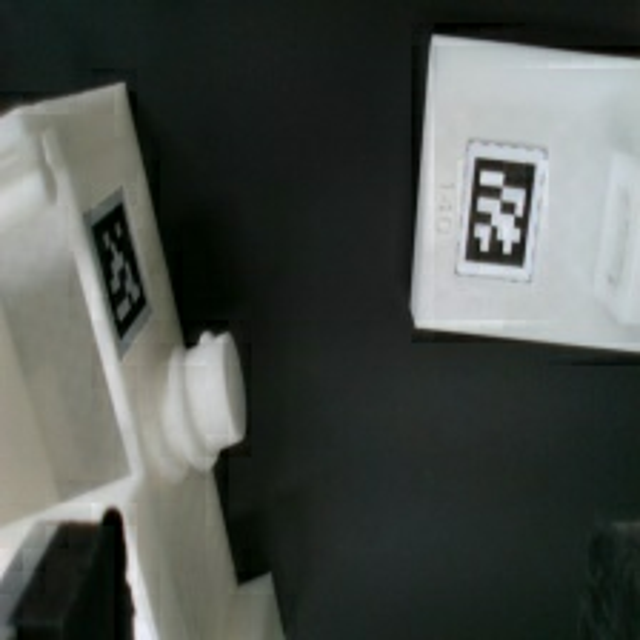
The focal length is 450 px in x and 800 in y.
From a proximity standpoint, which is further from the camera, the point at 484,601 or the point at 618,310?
the point at 484,601

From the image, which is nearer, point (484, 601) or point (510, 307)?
point (510, 307)

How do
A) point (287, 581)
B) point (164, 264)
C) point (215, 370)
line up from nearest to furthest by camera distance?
point (215, 370), point (164, 264), point (287, 581)

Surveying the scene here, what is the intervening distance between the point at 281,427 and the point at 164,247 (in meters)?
0.059

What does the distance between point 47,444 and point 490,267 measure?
171mm

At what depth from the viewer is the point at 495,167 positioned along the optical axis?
149 mm

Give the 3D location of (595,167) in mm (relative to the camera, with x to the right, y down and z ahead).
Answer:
(89, -27, 149)

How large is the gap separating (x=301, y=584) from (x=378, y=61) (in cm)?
12.5

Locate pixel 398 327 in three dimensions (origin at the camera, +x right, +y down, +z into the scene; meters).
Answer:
(0.028, 0.003, 0.173)

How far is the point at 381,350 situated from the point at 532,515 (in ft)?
0.250

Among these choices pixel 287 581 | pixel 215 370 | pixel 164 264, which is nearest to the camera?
pixel 215 370

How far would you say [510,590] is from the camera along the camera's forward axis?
19.4 centimetres

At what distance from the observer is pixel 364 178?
163 mm

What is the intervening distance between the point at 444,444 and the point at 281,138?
0.093m

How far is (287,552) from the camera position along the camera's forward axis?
19.2cm

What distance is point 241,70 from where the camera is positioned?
0.157 meters

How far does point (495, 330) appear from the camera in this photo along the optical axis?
0.523ft

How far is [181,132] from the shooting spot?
161mm

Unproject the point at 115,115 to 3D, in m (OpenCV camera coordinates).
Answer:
(-0.068, -0.036, 0.148)

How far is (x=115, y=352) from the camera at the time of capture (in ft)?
0.412

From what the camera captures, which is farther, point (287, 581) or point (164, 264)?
point (287, 581)

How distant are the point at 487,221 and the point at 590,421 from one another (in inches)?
2.78

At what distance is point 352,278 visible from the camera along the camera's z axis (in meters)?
0.170
